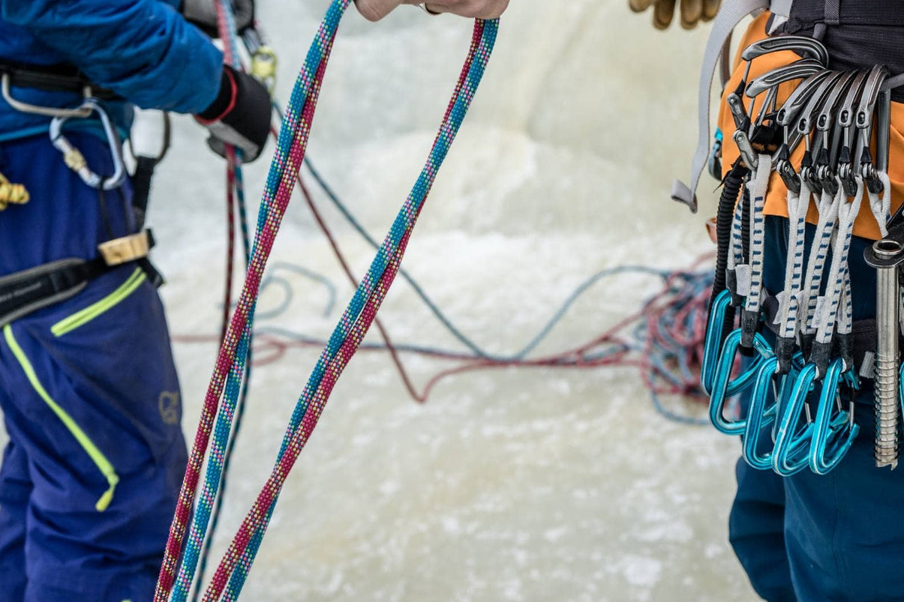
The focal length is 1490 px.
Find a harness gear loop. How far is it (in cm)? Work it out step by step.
Location: (45, 109)
Edges: (3, 96), (92, 109)
Apparent size = √((92 − 3)² + (109 − 96)²) = 90 px
True size ≈ 10.1 cm
Depth = focal length × true size ÷ apparent size = 1490 × 10.1 ÷ 90 = 167.2 cm
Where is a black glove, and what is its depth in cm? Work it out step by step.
Location: (238, 115)
Edges: (240, 71), (244, 159)
Apparent size = √((244 − 240)² + (159 − 71)²) = 88 px
True size ≈ 10.8 cm
Depth = focal length × true size ÷ apparent size = 1490 × 10.8 ÷ 88 = 182.9 cm
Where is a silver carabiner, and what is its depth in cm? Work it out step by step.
Location: (78, 156)
Edges: (67, 115), (115, 188)
Apparent size = √((115 − 67)² + (188 − 115)²) = 87 px
True size ≈ 9.9 cm
Depth = focal length × true size ÷ apparent size = 1490 × 9.9 ÷ 87 = 169.6 cm
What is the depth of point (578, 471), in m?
2.307
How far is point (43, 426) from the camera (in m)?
1.677
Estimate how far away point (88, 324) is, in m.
1.679
